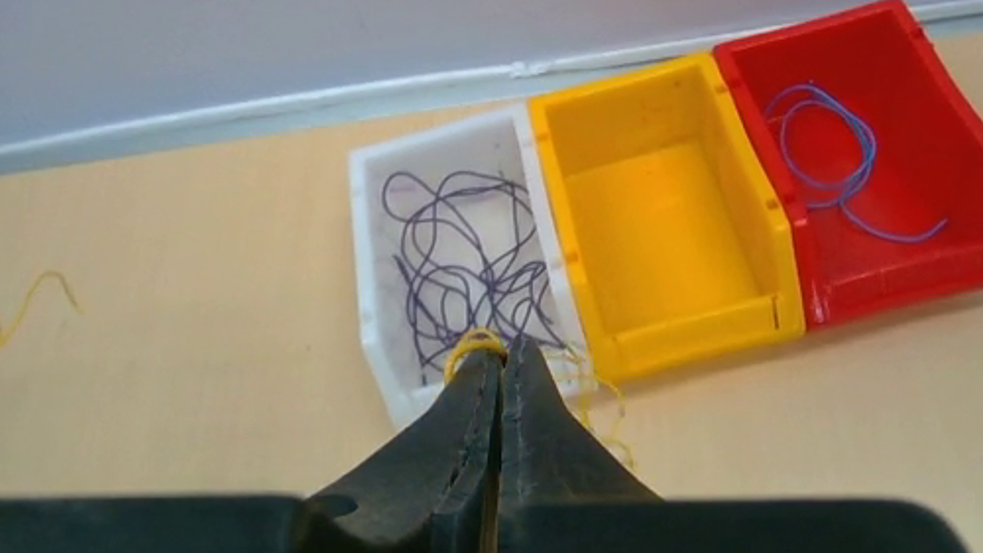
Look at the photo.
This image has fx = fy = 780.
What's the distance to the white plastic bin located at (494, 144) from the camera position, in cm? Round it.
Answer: About 51cm
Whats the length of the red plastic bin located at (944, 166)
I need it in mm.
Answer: About 181mm
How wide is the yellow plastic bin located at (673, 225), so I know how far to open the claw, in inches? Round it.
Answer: About 5in
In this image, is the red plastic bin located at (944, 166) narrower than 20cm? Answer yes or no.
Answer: Yes
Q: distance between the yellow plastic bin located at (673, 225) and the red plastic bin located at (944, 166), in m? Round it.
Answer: About 0.16m
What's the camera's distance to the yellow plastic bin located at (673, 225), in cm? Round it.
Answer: About 51cm
